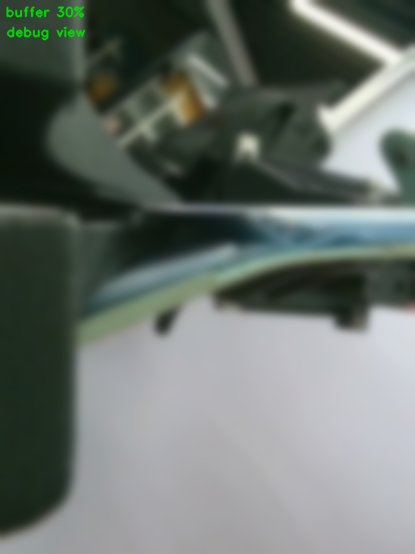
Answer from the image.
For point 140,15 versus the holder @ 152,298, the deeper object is point 140,15.
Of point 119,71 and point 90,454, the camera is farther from point 119,71.
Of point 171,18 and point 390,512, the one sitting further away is point 171,18.
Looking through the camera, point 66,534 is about 61.6 centimeters away.
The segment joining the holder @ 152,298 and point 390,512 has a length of 49.8 centimeters.
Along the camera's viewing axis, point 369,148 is 69.6 centimeters out.
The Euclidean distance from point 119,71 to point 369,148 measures 413.3 centimeters.
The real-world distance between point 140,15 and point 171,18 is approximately 29.1 centimeters.
